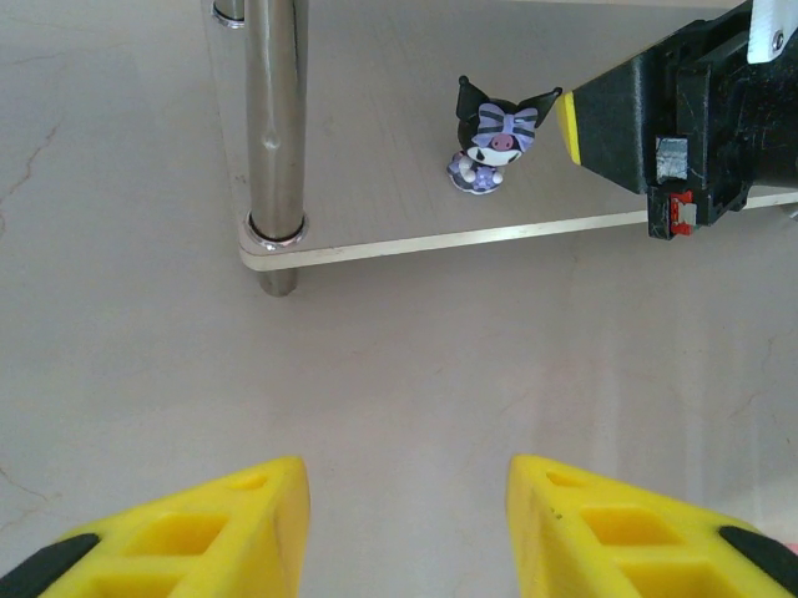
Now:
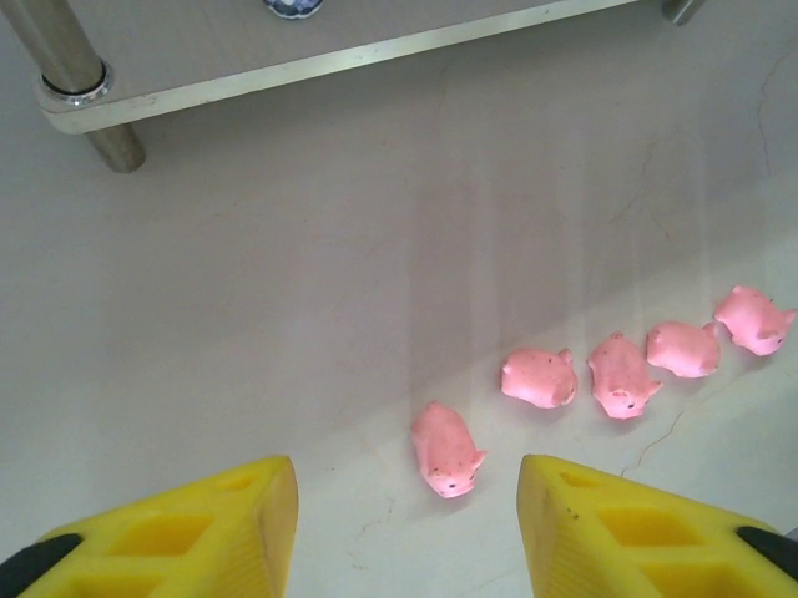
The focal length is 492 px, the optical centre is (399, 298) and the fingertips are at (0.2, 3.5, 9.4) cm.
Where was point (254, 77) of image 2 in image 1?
[431, 241]
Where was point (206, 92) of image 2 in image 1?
[384, 248]
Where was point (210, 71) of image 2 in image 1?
[394, 233]
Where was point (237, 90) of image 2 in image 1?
[411, 248]
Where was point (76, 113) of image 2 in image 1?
[271, 257]
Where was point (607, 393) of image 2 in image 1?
out of view
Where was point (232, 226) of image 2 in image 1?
[369, 366]
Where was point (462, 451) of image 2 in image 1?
out of view
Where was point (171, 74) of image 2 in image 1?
[360, 232]
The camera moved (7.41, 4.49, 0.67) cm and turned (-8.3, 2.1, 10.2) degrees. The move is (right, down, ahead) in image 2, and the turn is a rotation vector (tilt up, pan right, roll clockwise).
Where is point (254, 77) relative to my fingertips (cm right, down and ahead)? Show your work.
Match in image 1: (431, 241)
Lens distortion: small
Corrected for the turn = (431, 241) rotated by (8.3, -2.1, -10.2) degrees = (396, 164)
Parallax in x = 396 - 254 = 142 px
Pixels from centre = 396 - 399 = -3 px
Depth = (focal length * move right - pixels from centre * move ahead) / parallax = (492 * 7.41 - (-3) * 0.67) / 142 = (3645.72 - (-2.01)) / 142 = 3647.73 / 142 = 25.7 cm
Right of the camera = (x - centre x) * depth / focal length = (254 - 399) * 25.7 / 492 = -7.6 cm
Down from the camera = (y - centre y) * depth / focal length = (77 - 298) * 25.7 / 492 = -11.5 cm
From the fingertips = (right, down, depth) - fingertips = (-7.6, -11.5, 25.7) - (0.2, 3.5, 9.4) = (-7.8, -15.0, 16.3) cm
Would the fingertips close on that exact spot? no
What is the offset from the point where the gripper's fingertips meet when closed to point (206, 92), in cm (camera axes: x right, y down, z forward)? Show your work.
Match in image 1: (384, 248)
Lens distortion: small
Corrected for the turn = (384, 248) rotated by (8.3, -2.1, -10.2) degrees = (350, 180)
Parallax in x = 350 - 206 = 144 px
Pixels from centre = 350 - 399 = -49 px
Depth = (focal length * move right - pixels from centre * move ahead) / parallax = (492 * 7.41 - (-49) * 0.67) / 144 = (3645.72 - (-32.83)) / 144 = 3678.55 / 144 = 25.5 cm
Right of the camera: about -10.2 cm
Down from the camera: about -10.8 cm
From the fingertips = (right, down, depth) - fingertips = (-10.2, -10.8, 25.5) - (0.2, 3.5, 9.4) = (-10.4, -14.3, 16.1) cm
Would the fingertips close on that exact spot? no
